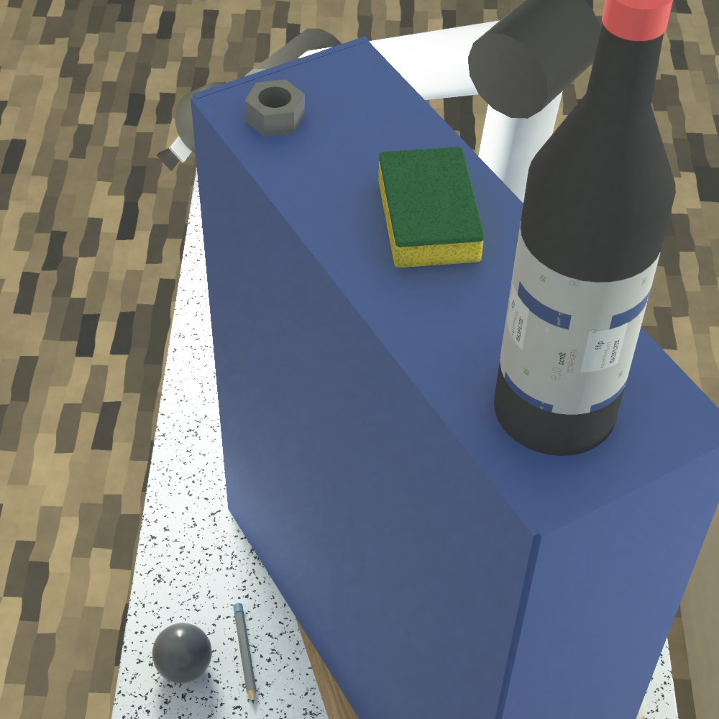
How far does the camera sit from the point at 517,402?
0.81 meters

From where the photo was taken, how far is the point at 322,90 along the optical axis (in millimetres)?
1046

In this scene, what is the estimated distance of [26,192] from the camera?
3111mm

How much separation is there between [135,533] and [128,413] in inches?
11.25

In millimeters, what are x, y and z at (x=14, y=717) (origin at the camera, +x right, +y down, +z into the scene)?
(-574, 594, 2279)

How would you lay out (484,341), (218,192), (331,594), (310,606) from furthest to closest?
(310,606), (331,594), (218,192), (484,341)

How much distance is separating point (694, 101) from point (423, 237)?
2.65 meters

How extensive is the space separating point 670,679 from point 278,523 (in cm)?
41.1

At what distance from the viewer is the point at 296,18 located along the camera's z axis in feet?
11.69

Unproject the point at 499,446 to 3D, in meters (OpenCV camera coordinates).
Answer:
(0.084, 0.053, 0.827)

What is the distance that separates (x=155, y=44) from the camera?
3.48 meters

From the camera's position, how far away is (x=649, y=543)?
878 millimetres

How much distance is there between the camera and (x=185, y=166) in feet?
10.43

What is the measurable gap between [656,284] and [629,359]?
2240 millimetres

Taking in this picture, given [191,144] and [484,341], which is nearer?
[484,341]

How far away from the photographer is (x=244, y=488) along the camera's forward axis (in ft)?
4.44

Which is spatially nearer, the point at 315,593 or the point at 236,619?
the point at 315,593
